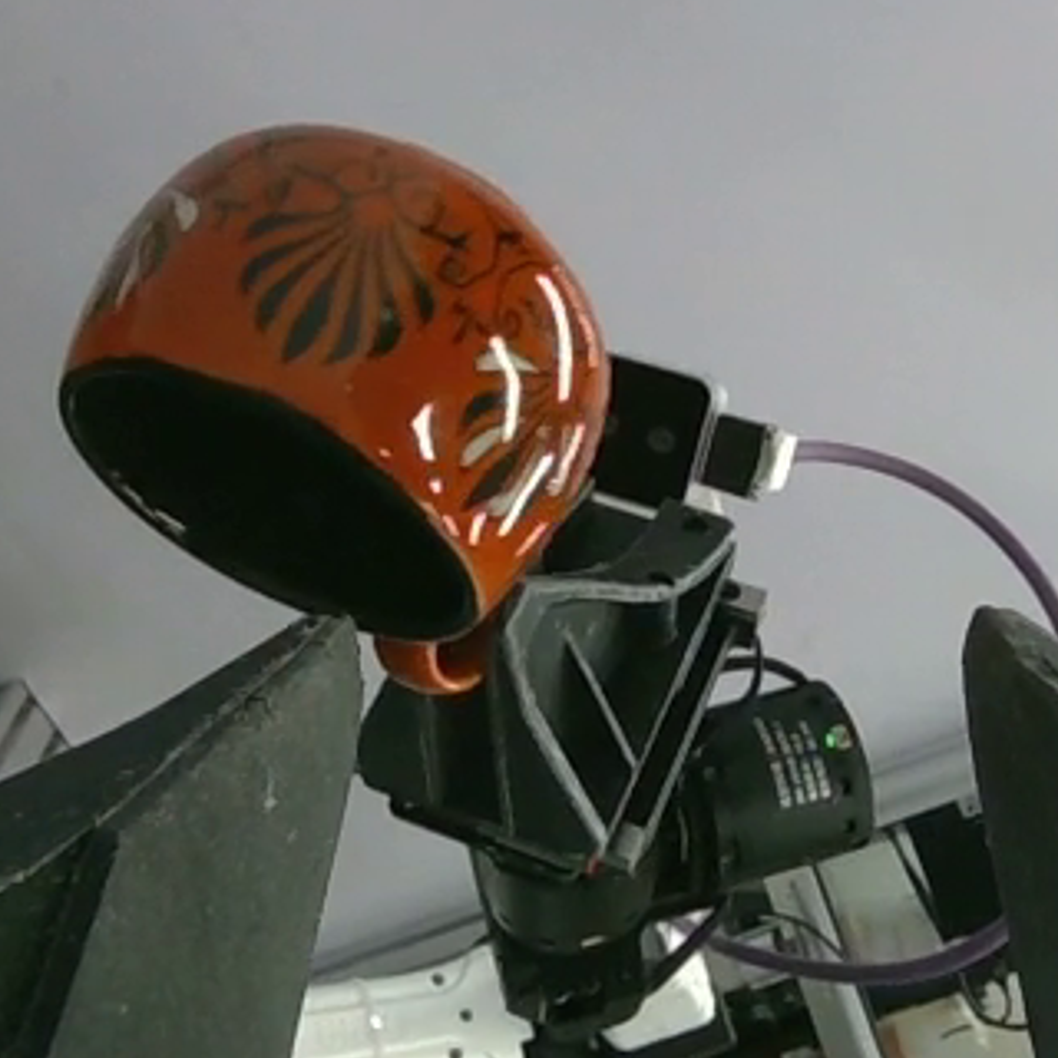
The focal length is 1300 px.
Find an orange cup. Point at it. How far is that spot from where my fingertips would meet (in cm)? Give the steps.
Where the fingertips would meet: at (656, 638), depth ≈ 14.9 cm
Orange cup: at (335, 378), depth ≈ 17.1 cm
Ahead = object depth - fingertip depth = 17.1 - 14.9 = 2.2 cm
Right of the fingertips ≈ -4.2 cm
Down from the fingertips ≈ -3.1 cm
Straight-line distance = √(ahead² + right² + down²) = √(2.2² + (-4.2)² + (-3.1)²) = 5.7 cm
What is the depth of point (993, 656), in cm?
13.6
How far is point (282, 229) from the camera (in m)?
0.178
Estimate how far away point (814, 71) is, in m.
0.680
